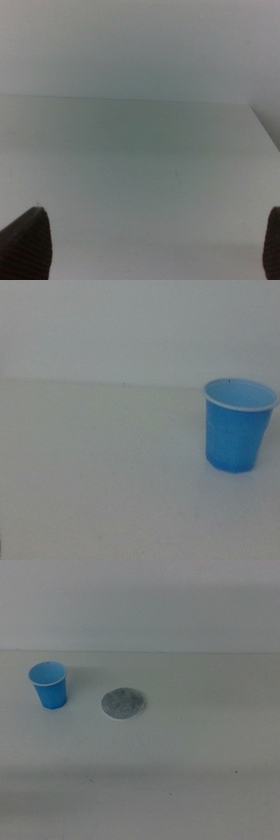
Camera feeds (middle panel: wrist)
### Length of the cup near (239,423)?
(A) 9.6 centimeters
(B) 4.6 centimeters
A

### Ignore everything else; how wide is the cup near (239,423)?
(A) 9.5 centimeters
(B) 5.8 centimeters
B

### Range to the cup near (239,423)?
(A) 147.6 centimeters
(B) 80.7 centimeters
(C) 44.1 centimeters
C

